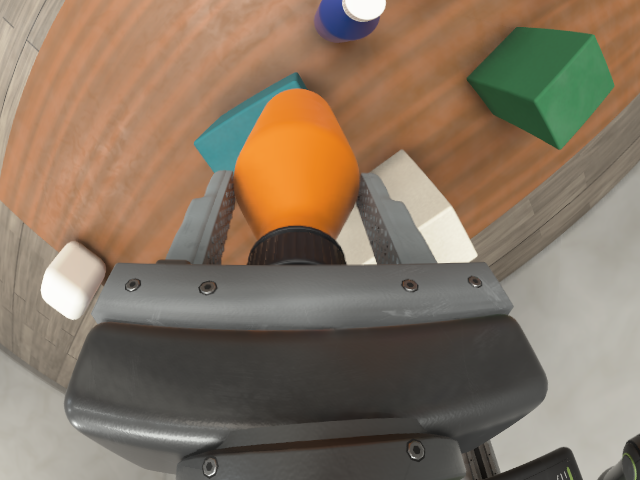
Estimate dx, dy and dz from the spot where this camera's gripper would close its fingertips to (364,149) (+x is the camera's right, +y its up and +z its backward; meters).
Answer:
(0.085, 0.120, -0.324)

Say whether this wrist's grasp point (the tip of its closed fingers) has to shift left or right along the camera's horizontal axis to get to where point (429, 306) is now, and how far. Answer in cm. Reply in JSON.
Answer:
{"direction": "right", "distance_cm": 3.9}

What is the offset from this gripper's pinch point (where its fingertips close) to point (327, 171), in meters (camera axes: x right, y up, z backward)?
(0.015, 0.000, 0.035)

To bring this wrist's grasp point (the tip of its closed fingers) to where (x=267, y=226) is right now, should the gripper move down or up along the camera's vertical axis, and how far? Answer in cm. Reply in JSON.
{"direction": "down", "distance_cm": 2.3}

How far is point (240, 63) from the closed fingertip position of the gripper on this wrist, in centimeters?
34.3

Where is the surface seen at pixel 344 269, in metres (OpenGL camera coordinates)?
(0.006, -0.008, -0.079)

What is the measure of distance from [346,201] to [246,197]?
0.044 meters

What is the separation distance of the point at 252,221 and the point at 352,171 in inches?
2.13

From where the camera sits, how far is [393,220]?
123 mm

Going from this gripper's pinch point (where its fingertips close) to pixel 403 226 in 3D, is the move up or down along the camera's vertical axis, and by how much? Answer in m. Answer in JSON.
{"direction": "down", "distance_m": 0.023}

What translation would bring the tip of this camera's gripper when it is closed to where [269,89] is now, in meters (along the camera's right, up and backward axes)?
(-0.052, 0.163, -0.193)

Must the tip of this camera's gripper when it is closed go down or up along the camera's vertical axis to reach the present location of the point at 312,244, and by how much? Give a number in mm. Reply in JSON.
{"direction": "down", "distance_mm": 30}

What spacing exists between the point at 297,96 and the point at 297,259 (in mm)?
167

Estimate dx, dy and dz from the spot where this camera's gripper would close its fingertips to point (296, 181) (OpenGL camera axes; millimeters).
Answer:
(3, -6, 44)

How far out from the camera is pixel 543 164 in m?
0.508

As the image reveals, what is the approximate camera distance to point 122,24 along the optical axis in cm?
32.3

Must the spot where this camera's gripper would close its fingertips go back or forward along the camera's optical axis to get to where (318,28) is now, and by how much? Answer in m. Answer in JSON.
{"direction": "forward", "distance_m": 0.165}

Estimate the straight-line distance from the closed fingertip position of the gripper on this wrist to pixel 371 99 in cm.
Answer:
34.7

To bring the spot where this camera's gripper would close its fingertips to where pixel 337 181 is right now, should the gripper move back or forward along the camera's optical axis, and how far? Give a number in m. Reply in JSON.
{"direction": "back", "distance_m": 0.033}

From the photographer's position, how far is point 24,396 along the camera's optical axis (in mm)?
2158
